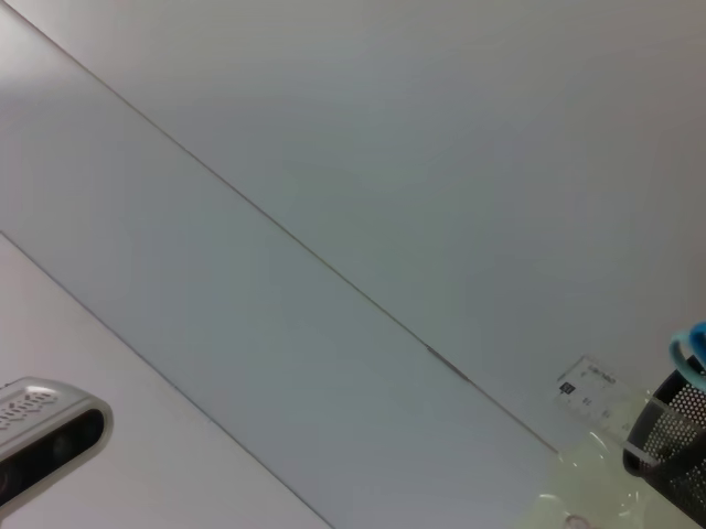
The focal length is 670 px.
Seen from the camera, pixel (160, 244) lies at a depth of 77.1 cm.
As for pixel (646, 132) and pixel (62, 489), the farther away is pixel (62, 489).
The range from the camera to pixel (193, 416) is 90.3 cm.
